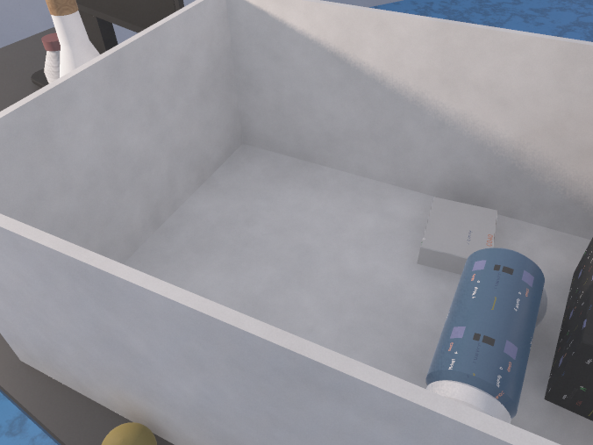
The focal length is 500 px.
How far from the box @ column 455, row 234 is point column 124, row 440, in centimetres? Reply in plain English.
Roughly 37.3 centimeters.
Is it more than 50 centimeters from the camera to the jar @ column 489, row 333? Return a boolean.
False
How far does the camera sit from the box @ column 455, row 234, in centimetres? Reply in plain English.
Its depth is about 53.6 centimeters.
Give the depth of point column 53, row 119 relative to the camera. In centimetres, please. Reply in plain English.
41.5 centimeters.
which one is more distant point column 185, row 307 or point column 124, row 440
Reply in plain English.
Point column 124, row 440, I'd say.
Could you estimate how far point column 483, row 416 is from the camera, in centimetres? Reply in plain English.
Estimated at 19.8 centimeters.
